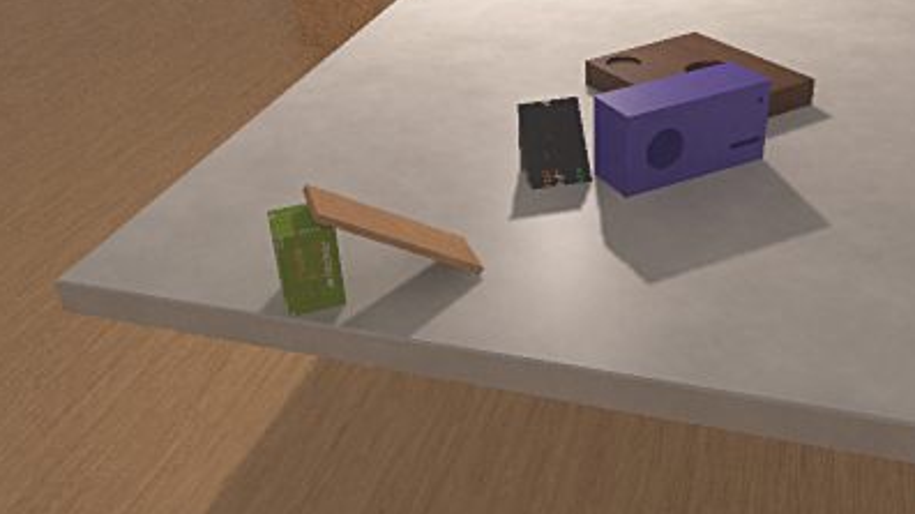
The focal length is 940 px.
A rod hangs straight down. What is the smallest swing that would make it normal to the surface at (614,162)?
approximately 90 degrees
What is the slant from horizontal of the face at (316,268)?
approximately 90 degrees
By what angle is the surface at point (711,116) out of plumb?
approximately 0 degrees
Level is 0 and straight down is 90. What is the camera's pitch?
approximately 32 degrees
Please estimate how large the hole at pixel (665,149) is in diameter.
approximately 0.04 meters
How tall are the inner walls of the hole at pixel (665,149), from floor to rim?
approximately 0.02 meters
